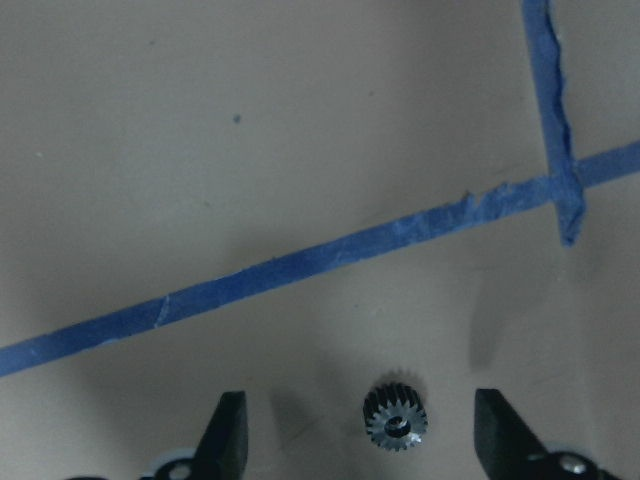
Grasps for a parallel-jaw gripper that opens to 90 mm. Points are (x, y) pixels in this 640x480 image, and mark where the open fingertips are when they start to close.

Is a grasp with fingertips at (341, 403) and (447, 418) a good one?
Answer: Yes

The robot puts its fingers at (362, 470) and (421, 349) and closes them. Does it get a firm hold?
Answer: Yes

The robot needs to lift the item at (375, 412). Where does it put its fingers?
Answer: [[336, 429], [452, 397]]

